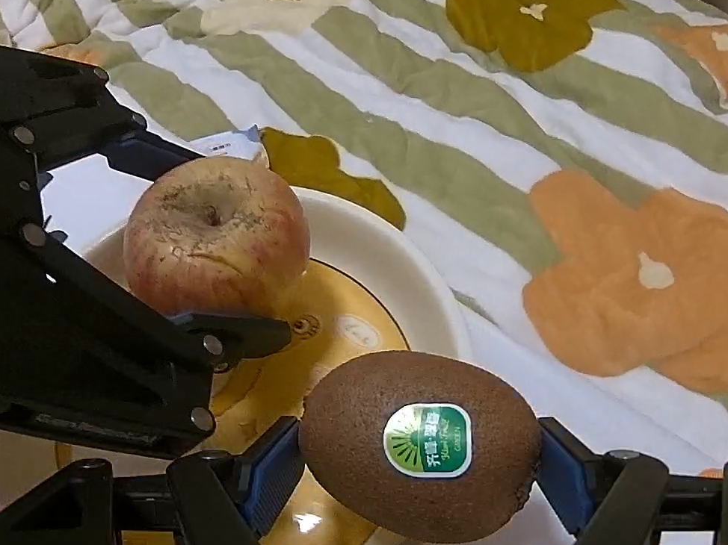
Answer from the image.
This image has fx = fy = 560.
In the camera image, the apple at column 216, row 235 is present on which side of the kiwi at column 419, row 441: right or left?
left

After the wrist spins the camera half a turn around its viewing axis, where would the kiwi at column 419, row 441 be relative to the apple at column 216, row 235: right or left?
left

